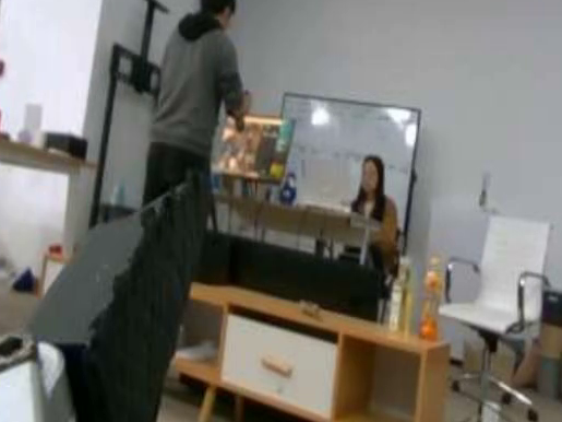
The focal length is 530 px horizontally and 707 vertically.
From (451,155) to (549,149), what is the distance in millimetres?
816

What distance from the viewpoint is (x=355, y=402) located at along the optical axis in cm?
179.3

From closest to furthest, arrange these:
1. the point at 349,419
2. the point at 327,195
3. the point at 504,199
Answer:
1. the point at 349,419
2. the point at 327,195
3. the point at 504,199

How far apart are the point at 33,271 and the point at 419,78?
3.334m

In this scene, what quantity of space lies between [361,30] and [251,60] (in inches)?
49.28

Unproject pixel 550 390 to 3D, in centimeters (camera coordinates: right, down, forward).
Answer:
(186.8, 93.3, 344.8)

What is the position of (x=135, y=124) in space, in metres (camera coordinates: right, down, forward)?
(-1.169, -0.545, 4.568)

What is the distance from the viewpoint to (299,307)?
1891mm

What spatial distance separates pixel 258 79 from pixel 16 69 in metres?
2.160

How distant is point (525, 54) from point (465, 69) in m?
0.514

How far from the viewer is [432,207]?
14.873ft

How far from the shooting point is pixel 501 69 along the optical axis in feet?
14.164

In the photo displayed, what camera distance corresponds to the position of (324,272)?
2038 millimetres

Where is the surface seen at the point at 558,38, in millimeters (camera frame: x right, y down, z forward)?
(2296, -1073, 4088)

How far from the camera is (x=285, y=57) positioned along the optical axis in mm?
5490

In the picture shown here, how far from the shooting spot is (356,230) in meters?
3.216

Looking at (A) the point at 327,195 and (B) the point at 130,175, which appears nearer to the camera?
(A) the point at 327,195

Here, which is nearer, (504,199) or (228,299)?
(228,299)

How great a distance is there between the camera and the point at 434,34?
4679 millimetres

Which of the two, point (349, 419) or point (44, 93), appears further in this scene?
point (44, 93)

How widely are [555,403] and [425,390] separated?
7.422 feet

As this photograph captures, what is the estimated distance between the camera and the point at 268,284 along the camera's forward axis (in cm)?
215.6

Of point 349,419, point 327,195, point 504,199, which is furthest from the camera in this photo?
point 504,199
